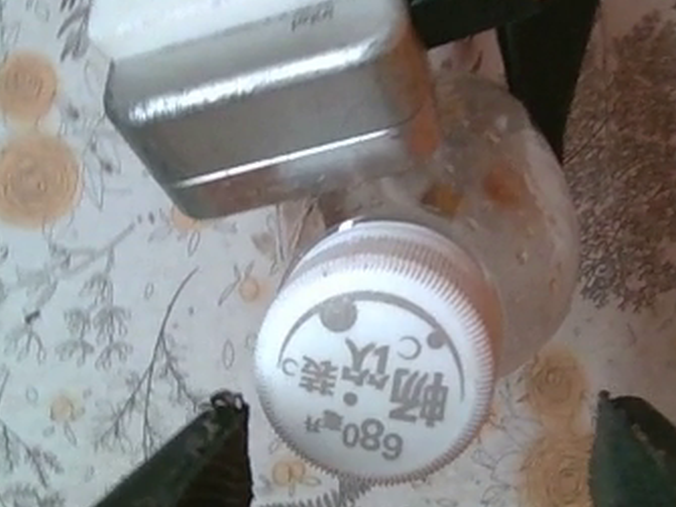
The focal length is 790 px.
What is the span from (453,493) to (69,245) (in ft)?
0.634

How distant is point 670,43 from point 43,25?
28.8cm

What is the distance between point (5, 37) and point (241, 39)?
28.6 centimetres

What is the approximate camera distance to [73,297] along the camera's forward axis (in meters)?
0.340

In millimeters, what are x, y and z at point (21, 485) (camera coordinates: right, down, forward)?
(-126, 92, 336)

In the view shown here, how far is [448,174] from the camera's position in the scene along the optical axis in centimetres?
15.0

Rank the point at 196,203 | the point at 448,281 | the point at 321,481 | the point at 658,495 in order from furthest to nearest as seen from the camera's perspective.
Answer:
the point at 321,481 > the point at 196,203 > the point at 448,281 > the point at 658,495

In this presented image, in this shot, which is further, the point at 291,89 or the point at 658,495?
the point at 291,89

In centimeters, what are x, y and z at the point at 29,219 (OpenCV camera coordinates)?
(-12.9, -1.5, 34.1)

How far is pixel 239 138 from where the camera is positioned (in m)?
0.102

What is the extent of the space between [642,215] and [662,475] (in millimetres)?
307

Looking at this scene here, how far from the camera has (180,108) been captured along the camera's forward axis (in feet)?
0.323

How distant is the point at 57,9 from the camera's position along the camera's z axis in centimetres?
34.5

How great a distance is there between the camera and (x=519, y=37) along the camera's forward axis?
0.513 ft

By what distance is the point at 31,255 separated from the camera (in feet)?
1.116

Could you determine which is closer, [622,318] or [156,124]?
[156,124]

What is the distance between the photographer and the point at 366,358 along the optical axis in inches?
3.72

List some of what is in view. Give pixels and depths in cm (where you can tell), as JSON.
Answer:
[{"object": "tiny white round plastic cap", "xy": [374, 366], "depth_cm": 9.5}, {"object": "small clear plastic bottle", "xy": [521, 186]}]
